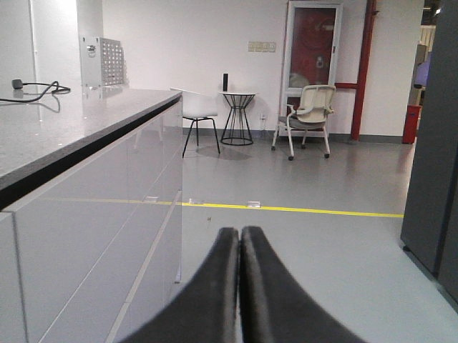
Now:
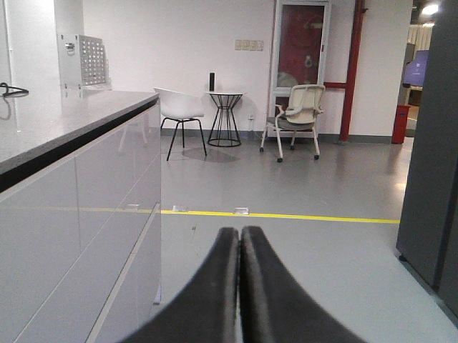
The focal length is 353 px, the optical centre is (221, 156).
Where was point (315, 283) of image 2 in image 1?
[323, 269]
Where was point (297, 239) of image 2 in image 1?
[306, 230]
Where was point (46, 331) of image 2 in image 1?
[107, 273]
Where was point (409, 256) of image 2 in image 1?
[412, 247]
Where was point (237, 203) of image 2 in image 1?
[250, 197]
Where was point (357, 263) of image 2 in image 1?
[363, 252]
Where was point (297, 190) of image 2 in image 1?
[307, 186]
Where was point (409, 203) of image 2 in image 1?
[413, 196]
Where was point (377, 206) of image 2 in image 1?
[385, 201]
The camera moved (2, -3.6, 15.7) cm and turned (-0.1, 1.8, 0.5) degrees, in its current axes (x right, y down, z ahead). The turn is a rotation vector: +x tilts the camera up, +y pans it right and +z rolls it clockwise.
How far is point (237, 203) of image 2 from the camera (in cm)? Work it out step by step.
Match in image 1: (250, 197)
Lens distortion: small
Without the rotation = (250, 197) rotated by (0.1, -1.8, -0.5) degrees = (239, 196)
Disparity in y = 196 - 203 = -7 px, too small to triangulate
Depth ≈ 283.2 cm
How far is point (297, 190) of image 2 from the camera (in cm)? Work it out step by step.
Match in image 1: (307, 186)
Lens distortion: small
Without the rotation = (307, 186) rotated by (0.1, -1.8, -0.5) degrees = (296, 184)
Disparity in y = 184 - 190 = -6 px, too small to triangulate
Depth ≈ 318.8 cm
